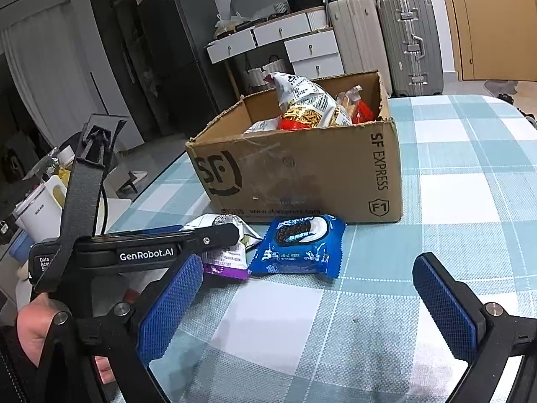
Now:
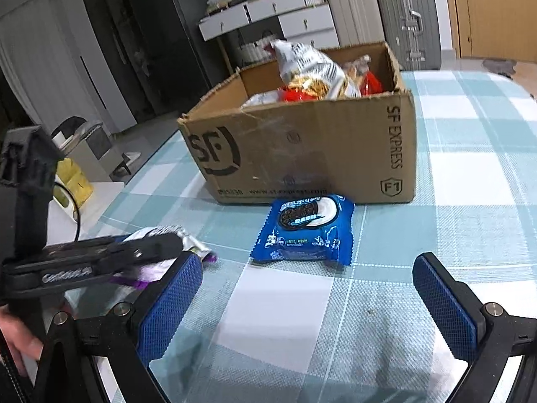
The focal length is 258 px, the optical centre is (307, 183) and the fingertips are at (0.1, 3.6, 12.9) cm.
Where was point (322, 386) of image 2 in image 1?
[308, 387]
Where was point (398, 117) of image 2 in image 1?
[382, 143]
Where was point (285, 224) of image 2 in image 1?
[281, 240]
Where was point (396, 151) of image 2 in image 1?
[381, 174]
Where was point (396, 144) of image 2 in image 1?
[381, 168]
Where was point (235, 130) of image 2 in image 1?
[237, 155]
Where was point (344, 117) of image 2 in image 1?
[333, 144]
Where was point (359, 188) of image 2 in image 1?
[349, 208]
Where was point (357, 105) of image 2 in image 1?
[344, 133]
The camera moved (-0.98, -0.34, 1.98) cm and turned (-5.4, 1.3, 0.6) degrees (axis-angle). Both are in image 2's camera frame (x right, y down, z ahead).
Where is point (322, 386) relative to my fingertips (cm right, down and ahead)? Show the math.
Same point in image 1: (308, 387)
Lens distortion: large, but it has little effect on this depth
Without the rotation = (308, 387) rotated by (5.4, -1.3, -0.6) degrees = (304, 350)
Disparity in y = 350 - 386 = -36 px
Pixels from centre = 350 - 183 = 167 px
Depth = (focal length × move down - pixels from centre × move ahead) / disparity = (258 × (-0.34) - 167 × 1.98) / (-36) = (-87.72 - 330.66) / (-36) = -418.38 / (-36) = 11.6 cm
Right of the camera ≈ 0.9 cm
Down from the camera ≈ 11.8 cm
From the fingertips = (right, down, depth) - fingertips = (0.9, 11.8, 11.6) - (0.1, 3.6, 12.9) = (0.8, 8.2, -1.3) cm
If I closed now, would that point be between the fingertips? no
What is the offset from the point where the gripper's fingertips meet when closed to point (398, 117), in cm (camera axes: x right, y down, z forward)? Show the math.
Same point in image 1: (382, 143)
Lens distortion: too large to triangulate
Depth ≈ 15.2 cm
Right of the camera ≈ 5.8 cm
Down from the camera ≈ -4.2 cm
From the fingertips = (right, down, depth) - fingertips = (5.8, -4.2, 15.2) - (0.1, 3.6, 12.9) = (5.7, -7.8, 2.3) cm
If I closed now, would that point be between the fingertips? no
